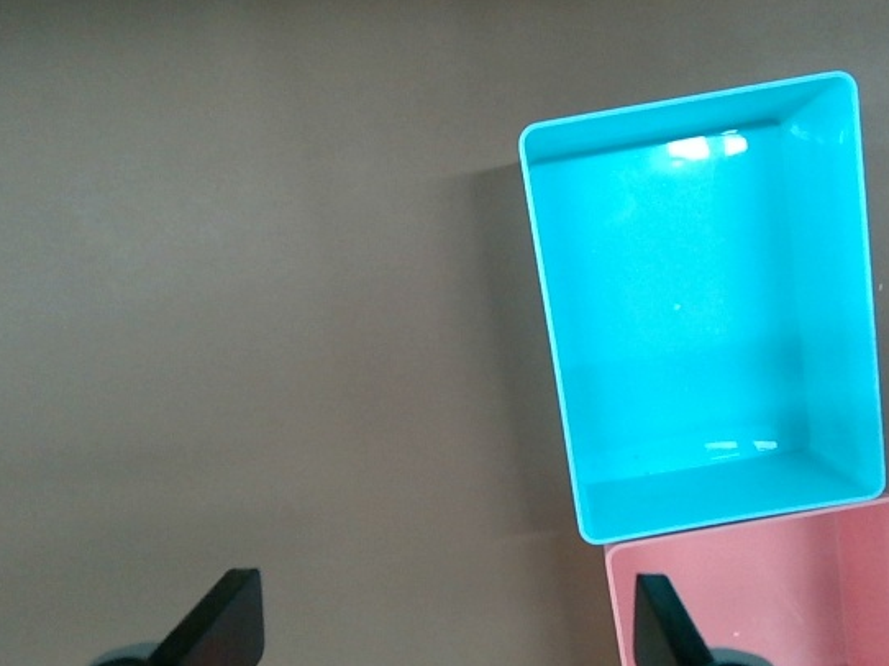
Looking at the image, the pink bin at (804,591) is positioned relative to the blue bin at (701,222) in this vertical direction: down.
With the camera unmoved, the horizontal direction the pink bin at (804,591) must move in to be centred is left.
The direction the blue bin at (701,222) must move sideways to be horizontally centred in the image is left.
